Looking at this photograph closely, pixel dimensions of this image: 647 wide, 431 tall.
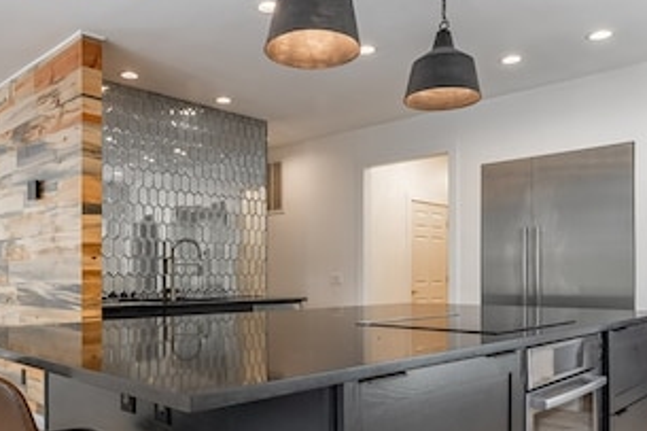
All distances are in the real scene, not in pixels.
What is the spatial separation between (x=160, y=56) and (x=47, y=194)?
4.19 ft

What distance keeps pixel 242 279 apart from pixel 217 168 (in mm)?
1113

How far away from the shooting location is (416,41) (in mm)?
4257

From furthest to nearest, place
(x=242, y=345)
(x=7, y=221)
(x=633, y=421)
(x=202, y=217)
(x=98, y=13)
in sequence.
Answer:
(x=202, y=217) > (x=7, y=221) > (x=98, y=13) > (x=633, y=421) > (x=242, y=345)

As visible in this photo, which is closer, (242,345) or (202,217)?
(242,345)

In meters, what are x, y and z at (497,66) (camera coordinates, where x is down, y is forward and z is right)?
(-1.09, 4.84, 1.28)

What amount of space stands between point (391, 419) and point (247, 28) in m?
3.07

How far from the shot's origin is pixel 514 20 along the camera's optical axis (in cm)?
400

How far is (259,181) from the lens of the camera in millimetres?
6118

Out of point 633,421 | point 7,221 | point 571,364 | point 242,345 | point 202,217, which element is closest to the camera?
point 242,345

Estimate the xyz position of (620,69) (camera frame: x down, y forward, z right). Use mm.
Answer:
(-1085, 5041, 2257)

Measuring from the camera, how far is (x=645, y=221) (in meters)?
4.83

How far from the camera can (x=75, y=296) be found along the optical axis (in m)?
3.67

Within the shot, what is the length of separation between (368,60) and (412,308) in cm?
212

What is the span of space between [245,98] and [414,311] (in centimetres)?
306

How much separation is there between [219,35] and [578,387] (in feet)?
9.78

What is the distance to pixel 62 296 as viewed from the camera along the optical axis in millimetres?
3789

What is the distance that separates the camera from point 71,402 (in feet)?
6.81

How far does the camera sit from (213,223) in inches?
218

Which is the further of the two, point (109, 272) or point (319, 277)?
point (319, 277)

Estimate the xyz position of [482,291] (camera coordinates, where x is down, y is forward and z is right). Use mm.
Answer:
(733, 5542, 1429)

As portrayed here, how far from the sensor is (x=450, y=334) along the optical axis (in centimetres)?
199

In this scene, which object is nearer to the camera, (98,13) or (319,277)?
(98,13)
